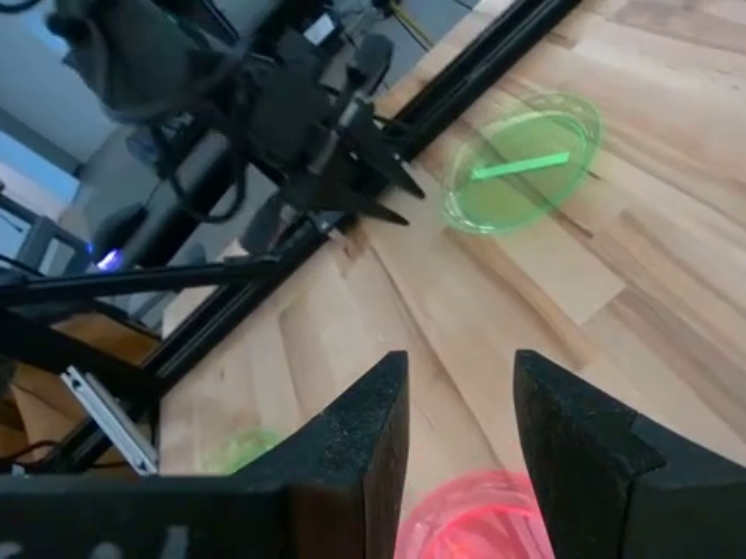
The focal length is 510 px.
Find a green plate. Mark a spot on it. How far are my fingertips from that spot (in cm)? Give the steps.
Where the fingertips would meet: pixel (467, 370), depth ≈ 10.9 cm
Green plate: pixel (524, 160), depth ≈ 45.5 cm
Ahead = object depth - fingertip depth = 45.5 - 10.9 = 34.6 cm
Right of the fingertips ≈ 8.5 cm
Down from the fingertips ≈ -13.0 cm
Distance = √(ahead² + right² + down²) = √(34.6² + 8.5² + (-13.0)²) = 37.9 cm
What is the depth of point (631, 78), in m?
0.43
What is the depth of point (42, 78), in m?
4.40
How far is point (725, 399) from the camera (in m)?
0.26
